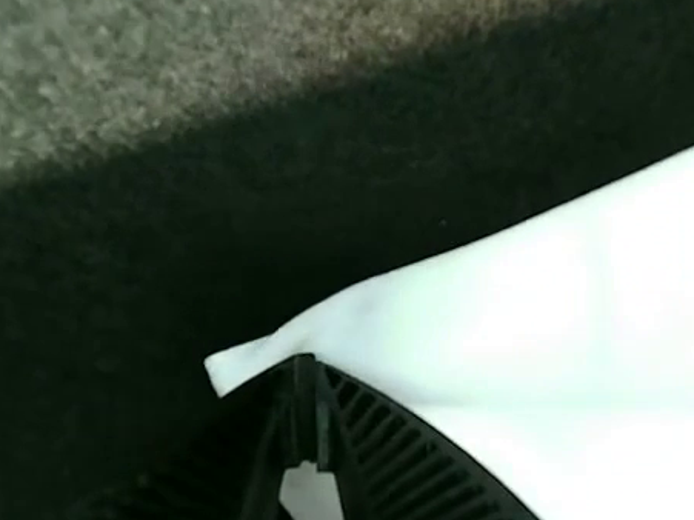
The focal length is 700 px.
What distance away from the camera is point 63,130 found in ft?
0.425

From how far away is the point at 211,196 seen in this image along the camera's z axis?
0.134 metres

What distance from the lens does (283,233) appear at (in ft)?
0.451

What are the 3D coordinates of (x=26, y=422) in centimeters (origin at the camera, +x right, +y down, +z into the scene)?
(-6.6, 3.4, 14.7)

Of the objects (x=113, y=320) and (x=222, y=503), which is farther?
(x=113, y=320)

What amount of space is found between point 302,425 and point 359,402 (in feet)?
0.041

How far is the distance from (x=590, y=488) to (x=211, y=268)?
9.2 centimetres

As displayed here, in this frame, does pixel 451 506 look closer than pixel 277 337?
Yes

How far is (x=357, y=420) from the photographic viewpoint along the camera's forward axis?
110mm

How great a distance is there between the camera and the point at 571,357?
143 millimetres

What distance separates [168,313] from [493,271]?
6.5 centimetres

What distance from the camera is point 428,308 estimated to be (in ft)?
0.456

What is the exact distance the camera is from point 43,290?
0.138 m

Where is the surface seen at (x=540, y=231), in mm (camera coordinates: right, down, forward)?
(39, -6, 140)

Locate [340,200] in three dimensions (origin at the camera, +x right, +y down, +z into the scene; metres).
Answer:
(-0.001, -0.012, 0.137)

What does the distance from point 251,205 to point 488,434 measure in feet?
0.224

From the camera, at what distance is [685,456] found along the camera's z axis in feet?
0.485

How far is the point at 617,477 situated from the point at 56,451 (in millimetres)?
119

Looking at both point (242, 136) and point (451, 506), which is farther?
point (242, 136)

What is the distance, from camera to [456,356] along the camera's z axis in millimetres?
140

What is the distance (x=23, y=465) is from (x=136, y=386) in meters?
0.031
